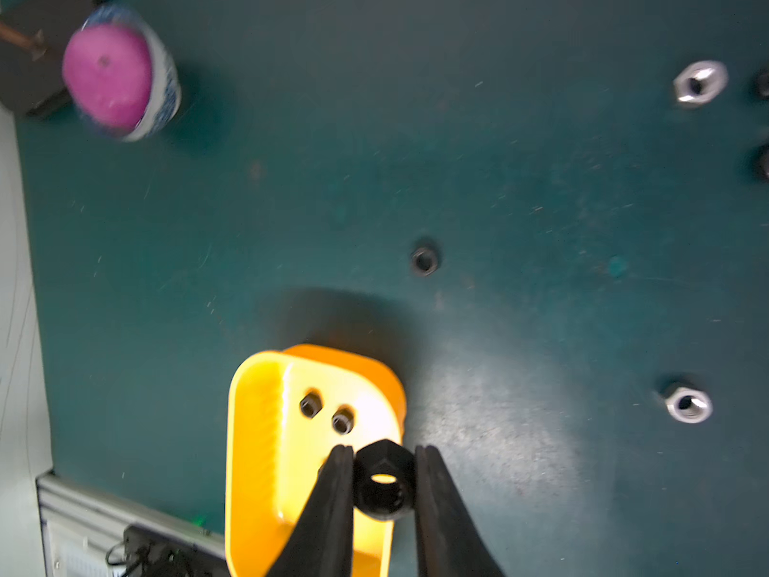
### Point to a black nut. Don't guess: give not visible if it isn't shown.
(384, 494)

